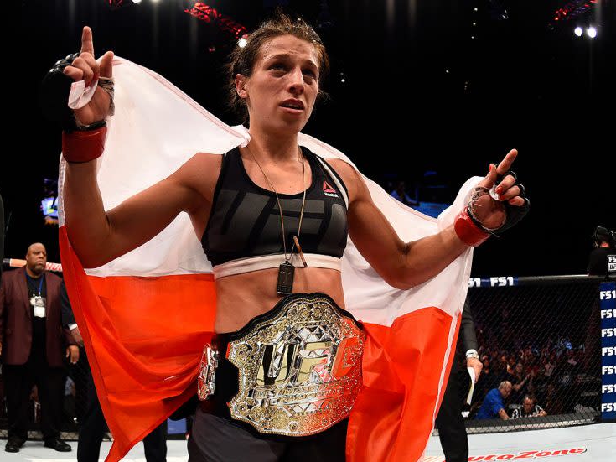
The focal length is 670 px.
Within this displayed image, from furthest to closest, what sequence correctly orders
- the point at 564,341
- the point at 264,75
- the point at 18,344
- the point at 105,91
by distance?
the point at 564,341, the point at 18,344, the point at 264,75, the point at 105,91

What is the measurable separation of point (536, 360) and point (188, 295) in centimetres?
587

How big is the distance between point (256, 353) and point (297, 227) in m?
0.28

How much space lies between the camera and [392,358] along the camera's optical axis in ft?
5.81

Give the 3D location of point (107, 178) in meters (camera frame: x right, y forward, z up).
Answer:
(-0.52, 1.74, 0.14)

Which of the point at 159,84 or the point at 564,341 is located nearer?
the point at 159,84

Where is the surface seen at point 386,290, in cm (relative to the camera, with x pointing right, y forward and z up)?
(22, 191, -17)

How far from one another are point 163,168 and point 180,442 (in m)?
3.51

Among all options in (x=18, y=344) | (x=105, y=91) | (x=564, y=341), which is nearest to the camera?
(x=105, y=91)

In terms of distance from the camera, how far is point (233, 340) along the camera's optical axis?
1409 millimetres

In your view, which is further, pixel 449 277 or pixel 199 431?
pixel 449 277

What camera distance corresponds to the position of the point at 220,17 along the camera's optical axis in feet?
28.2

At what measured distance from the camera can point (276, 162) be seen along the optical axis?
162 cm

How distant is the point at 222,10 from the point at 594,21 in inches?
192

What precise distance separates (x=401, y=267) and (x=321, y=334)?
0.40m

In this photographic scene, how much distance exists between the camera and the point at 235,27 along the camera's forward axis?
8.81 m

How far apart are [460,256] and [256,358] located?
2.23ft

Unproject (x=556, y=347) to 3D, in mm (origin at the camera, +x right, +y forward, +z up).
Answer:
(2524, 6852, -1186)

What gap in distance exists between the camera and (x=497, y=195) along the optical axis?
1.60 meters

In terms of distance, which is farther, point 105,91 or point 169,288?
point 169,288

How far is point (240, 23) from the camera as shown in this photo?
357 inches

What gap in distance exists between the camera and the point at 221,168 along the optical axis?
1.51 m

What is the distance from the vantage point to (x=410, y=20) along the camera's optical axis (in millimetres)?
9682
